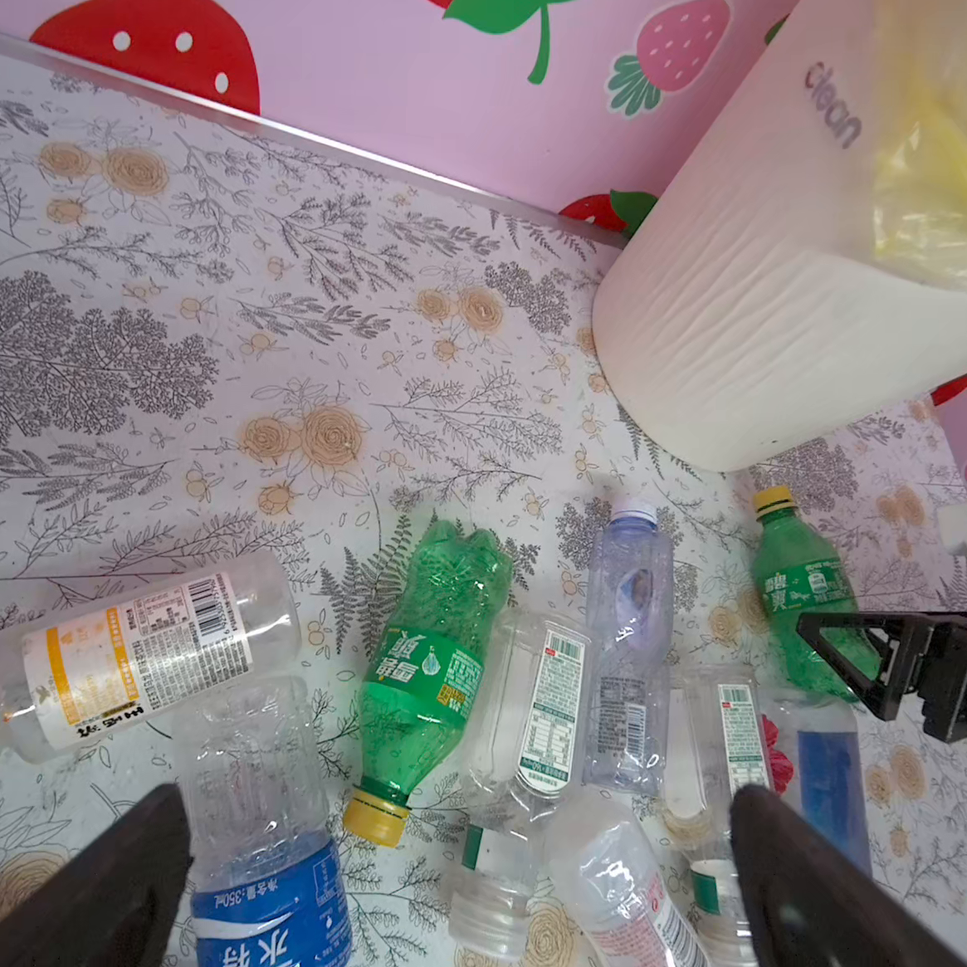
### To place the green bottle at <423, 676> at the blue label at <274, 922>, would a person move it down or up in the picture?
Down.

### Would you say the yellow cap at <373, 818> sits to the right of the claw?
No.

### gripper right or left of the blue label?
Right.

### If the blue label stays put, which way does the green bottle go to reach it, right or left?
Left.

